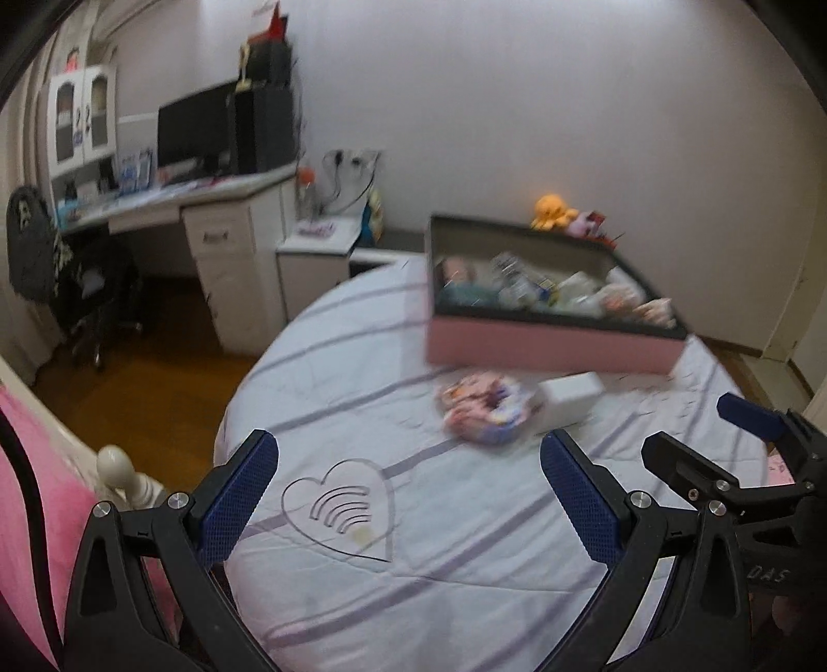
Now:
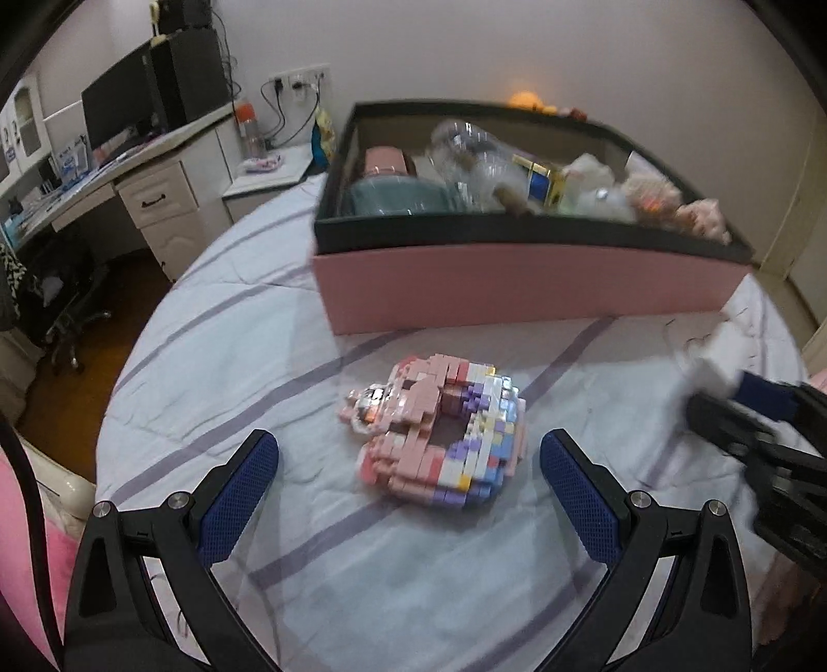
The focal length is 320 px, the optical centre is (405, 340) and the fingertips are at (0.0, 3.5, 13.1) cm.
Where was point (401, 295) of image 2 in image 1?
[467, 344]
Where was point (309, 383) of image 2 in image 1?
[415, 382]
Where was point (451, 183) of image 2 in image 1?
[495, 290]
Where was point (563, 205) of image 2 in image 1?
[557, 305]
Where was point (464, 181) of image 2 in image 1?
[502, 290]
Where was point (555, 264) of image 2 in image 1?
[547, 336]
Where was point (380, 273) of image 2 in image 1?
[460, 331]
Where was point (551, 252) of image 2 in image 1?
[545, 330]
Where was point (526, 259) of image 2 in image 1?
[531, 332]
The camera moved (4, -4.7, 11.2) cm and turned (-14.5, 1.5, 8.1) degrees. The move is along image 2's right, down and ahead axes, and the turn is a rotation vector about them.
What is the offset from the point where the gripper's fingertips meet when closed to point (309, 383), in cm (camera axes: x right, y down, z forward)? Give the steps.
Match in image 1: (415, 382)
Lens distortion: small
Corrected for the turn = (415, 382) rotated by (14.5, -1.5, -8.1) degrees = (407, 300)
Parallax in x = 407 - 309 = 98 px
Pixels from centre = 407 - 405 = 2 px
Depth = (focal length * move right - pixels from centre * move ahead) / parallax = (320 * 4 - 2 * 11.2) / 98 = (1280 - 22.4) / 98 = 1257.6 / 98 = 12.8 cm
Right of the camera = (x - centre x) * depth / focal length = (309 - 405) * 12.8 / 320 = -3.8 cm
Down from the camera = (y - centre y) * depth / focal length = (383 - 340) * 12.8 / 320 = 1.7 cm
Offset = (right, down, depth) - fingertips = (-3.8, 1.7, 12.8) - (0.0, 3.5, 13.1) = (-3.8, -1.8, -0.3) cm
Between the fingers? maybe
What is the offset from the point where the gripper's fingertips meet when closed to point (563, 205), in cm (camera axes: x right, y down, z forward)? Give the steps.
Match in image 1: (557, 305)
Lens distortion: too large to triangulate
Depth ≈ 14.8 cm
Right of the camera ≈ 8.6 cm
Down from the camera ≈ -7.3 cm
Offset = (right, down, depth) - fingertips = (8.6, -7.3, 14.8) - (0.0, 3.5, 13.1) = (8.6, -10.8, 1.7) cm
Between the fingers? no
